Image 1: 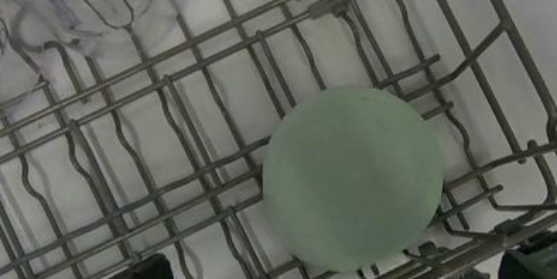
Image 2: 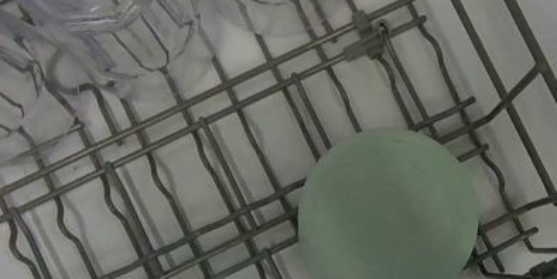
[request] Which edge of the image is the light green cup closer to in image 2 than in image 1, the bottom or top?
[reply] bottom
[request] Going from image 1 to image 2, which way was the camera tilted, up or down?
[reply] up
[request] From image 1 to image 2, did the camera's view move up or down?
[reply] up
